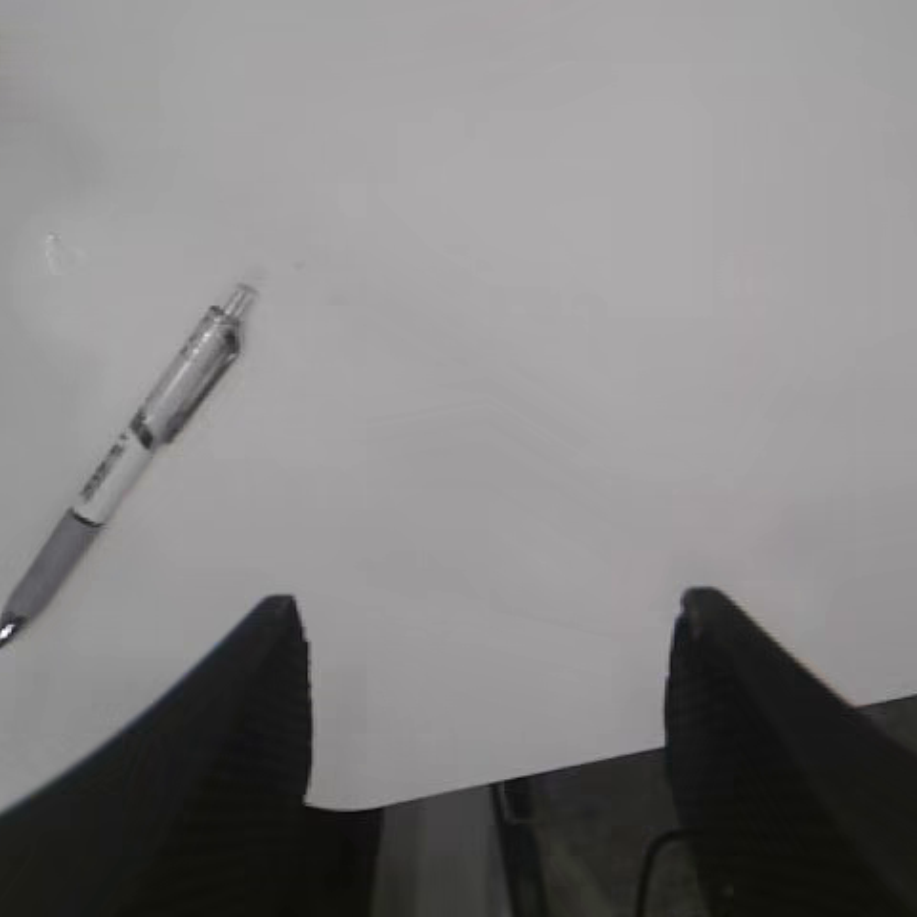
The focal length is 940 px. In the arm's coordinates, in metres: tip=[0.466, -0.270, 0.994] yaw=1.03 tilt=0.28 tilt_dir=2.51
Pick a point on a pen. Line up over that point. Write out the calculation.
Pen: pixel (214, 344)
Spot straight below the gripper: (456, 406)
Error right in the image ≈ -0.081 m
Error up in the image ≈ 0.022 m
Image right, in the arm's axes = (cos(yaw), sin(yaw)) = (cos(1.03), sin(1.03)) = (0.515, 0.857)
Image up, in the arm's axes = (-sin(yaw), cos(yaw)) = (-0.857, 0.515)
Move = error right × image right + error up × image up = -0.081 × (0.515, 0.857) + 0.022 × (-0.857, 0.515) = (-0.061, -0.058) m
New position = tip + move = (0.466, -0.270) + (-0.061, -0.058) = (0.405, -0.328) m
Distance to move = √((-0.061)² + (-0.058)²) = 0.084 m
Lined up already (within 0.02 m)? 0.084 ≥ 0.02, so no
